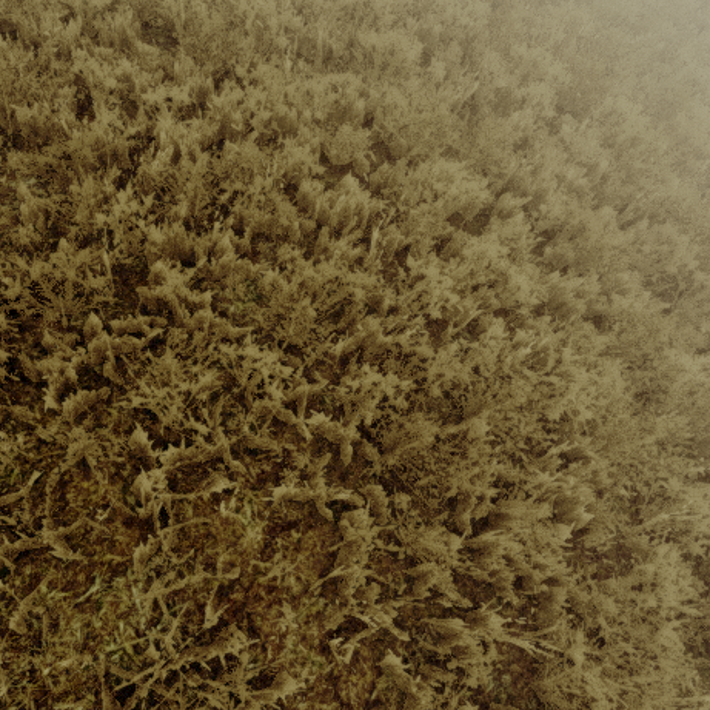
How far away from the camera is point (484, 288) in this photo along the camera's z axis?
449 centimetres

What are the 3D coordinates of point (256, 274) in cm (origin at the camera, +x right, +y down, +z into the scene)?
(-81, -66, 392)

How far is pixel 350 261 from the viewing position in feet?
13.8

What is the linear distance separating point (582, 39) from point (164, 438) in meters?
7.74

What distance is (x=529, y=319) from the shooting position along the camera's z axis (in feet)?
14.8

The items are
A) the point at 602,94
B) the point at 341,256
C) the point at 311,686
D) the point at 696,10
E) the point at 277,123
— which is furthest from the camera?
the point at 696,10

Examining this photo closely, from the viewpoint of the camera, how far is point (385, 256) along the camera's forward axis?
14.8 feet

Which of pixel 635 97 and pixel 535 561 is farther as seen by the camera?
pixel 635 97

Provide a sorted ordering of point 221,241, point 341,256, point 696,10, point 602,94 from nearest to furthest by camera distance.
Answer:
point 221,241 < point 341,256 < point 602,94 < point 696,10

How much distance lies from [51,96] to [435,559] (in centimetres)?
456

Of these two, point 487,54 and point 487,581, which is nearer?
point 487,581

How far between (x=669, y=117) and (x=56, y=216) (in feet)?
24.9

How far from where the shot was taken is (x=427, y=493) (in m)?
3.73

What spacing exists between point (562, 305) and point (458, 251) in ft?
3.88

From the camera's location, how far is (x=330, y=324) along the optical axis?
3.92 m

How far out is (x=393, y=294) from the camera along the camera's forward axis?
13.1ft

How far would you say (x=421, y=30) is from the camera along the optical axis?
594 cm

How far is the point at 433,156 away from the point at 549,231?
1609 millimetres

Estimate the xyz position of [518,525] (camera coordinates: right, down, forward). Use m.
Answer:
(1.11, 1.16, 3.58)

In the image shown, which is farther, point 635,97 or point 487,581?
point 635,97

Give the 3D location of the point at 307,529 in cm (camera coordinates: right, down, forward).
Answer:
(-32, 113, 333)

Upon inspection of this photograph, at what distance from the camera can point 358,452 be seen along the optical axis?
12.0 ft

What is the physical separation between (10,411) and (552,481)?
378 centimetres
